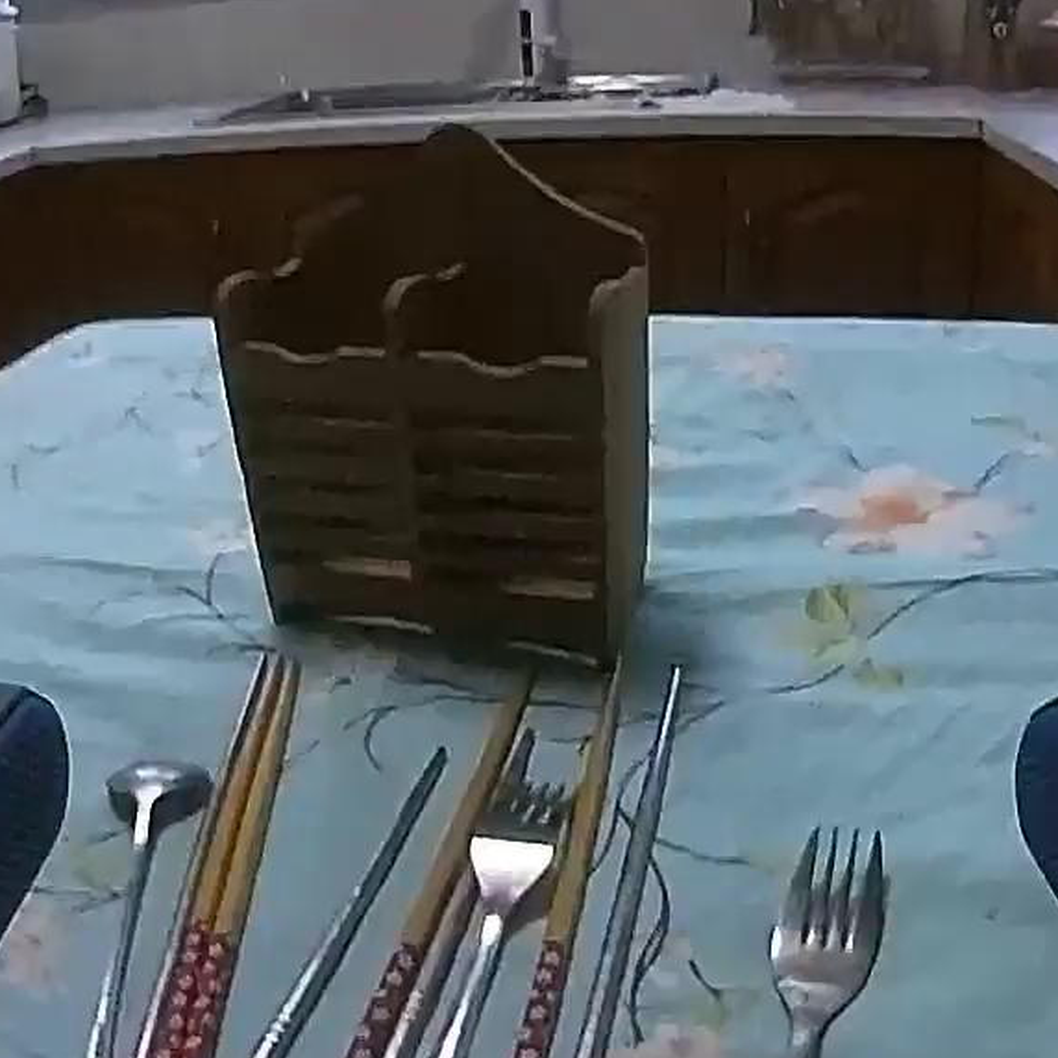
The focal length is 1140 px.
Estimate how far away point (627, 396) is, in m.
0.405
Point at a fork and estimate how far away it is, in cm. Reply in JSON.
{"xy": [825, 936], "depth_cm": 27.3}
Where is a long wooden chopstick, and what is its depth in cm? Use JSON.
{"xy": [158, 1044], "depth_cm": 24.2}
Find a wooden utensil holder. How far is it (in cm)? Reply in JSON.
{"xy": [435, 376], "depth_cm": 39.2}
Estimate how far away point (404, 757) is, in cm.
36.0
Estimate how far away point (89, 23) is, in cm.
220.0
